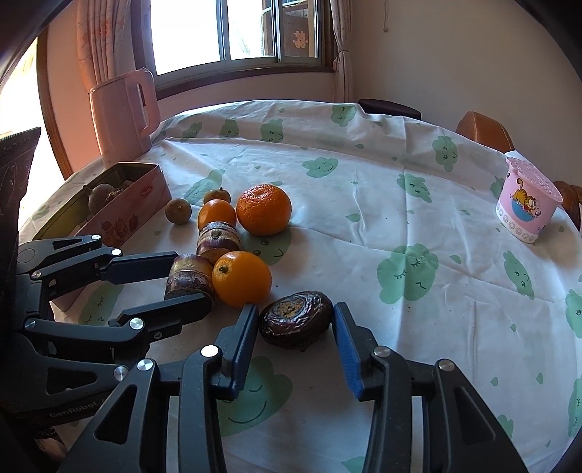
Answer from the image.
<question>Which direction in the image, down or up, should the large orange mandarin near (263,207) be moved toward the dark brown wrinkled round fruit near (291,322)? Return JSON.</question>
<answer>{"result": "down"}</answer>
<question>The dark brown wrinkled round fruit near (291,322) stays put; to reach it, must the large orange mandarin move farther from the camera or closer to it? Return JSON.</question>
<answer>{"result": "closer"}</answer>
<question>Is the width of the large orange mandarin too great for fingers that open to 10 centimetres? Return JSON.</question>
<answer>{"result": false}</answer>
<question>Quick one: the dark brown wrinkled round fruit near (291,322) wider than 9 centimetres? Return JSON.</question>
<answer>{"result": false}</answer>
